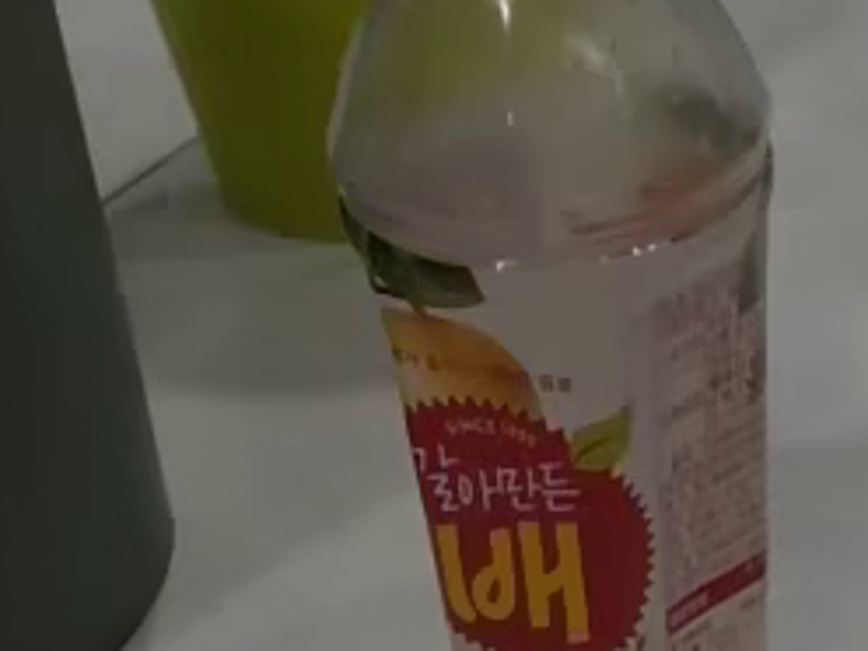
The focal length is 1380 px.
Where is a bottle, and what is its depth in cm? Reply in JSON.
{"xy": [554, 173], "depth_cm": 18.7}
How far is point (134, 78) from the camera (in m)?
0.623
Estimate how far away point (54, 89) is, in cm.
28.5
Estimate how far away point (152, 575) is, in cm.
34.8
